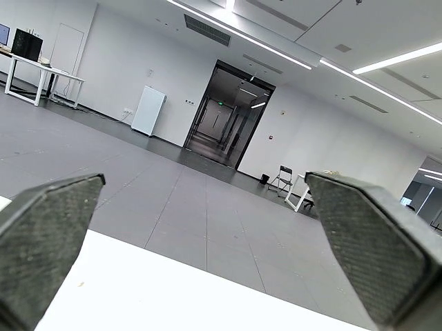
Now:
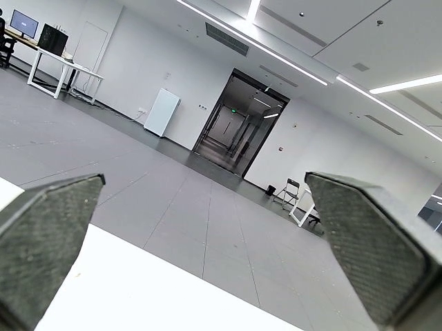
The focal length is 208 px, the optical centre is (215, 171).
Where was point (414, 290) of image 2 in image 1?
on the gripper
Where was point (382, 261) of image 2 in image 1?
on the gripper
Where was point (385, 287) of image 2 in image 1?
on the gripper
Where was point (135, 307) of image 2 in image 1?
[147, 306]
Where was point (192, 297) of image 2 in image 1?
[203, 290]
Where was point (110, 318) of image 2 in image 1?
[123, 320]
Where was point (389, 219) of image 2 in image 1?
on the gripper
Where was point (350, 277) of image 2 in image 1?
on the gripper
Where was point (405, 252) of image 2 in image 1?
on the gripper
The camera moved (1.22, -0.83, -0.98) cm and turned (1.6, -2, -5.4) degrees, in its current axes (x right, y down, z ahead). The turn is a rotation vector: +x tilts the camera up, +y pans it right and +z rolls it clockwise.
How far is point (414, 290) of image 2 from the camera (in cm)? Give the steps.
In image 1: it moves with the camera, so can't triangulate
Depth by eye ≈ 4.8 cm
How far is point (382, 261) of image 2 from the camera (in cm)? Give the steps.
In image 1: it moves with the camera, so can't triangulate
Depth by eye ≈ 5.7 cm
